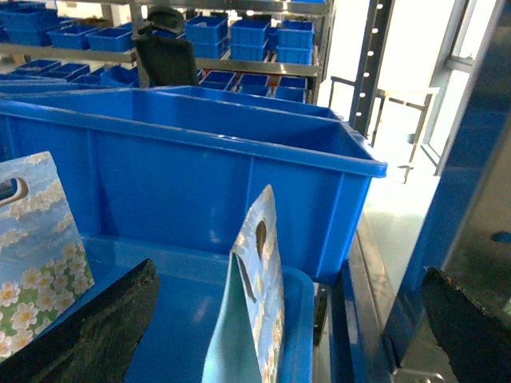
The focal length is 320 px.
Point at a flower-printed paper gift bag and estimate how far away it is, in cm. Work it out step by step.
Position in the image: (45, 270)
Edges: (47, 152), (47, 326)
Size in the image = 326 - 152 = 174 px
True size: about 16.7 cm
Depth = focal length * true size / size in the image = 320 * 16.7 / 174 = 30.7 cm
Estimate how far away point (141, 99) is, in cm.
70.4
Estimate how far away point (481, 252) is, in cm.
19.1
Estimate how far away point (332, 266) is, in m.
0.403
